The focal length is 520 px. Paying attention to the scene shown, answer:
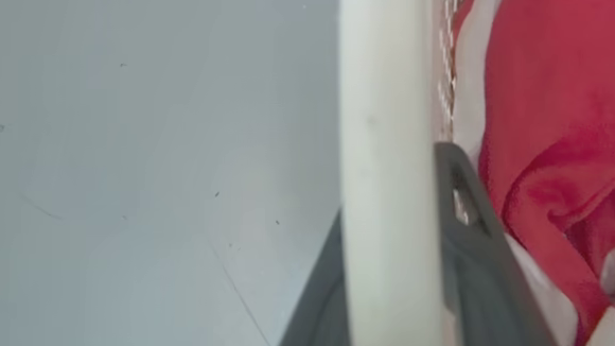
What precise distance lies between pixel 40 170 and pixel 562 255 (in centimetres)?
25.0

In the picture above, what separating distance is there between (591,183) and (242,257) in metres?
0.171

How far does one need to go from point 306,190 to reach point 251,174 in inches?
1.11

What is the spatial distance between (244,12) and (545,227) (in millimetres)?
183

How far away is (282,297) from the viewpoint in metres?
0.256

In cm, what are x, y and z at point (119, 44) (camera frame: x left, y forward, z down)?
(9.2, 27.9, -6.5)

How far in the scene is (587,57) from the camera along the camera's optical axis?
13.3 centimetres

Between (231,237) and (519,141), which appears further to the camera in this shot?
(231,237)

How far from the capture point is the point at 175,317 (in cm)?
26.9

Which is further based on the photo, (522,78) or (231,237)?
(231,237)

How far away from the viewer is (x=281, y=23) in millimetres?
258

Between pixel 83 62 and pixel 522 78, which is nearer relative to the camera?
pixel 522 78

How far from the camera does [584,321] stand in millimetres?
143

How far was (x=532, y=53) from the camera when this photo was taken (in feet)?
0.451

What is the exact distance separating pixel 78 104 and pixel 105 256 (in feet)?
0.249

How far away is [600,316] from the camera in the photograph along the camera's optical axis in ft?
0.461

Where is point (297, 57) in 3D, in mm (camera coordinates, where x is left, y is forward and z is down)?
(5, 256, -56)

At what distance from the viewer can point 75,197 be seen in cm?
28.3

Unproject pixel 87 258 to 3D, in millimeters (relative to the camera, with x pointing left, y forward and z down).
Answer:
(103, 280, 40)

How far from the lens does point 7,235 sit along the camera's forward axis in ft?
0.954

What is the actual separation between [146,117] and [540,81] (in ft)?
0.653
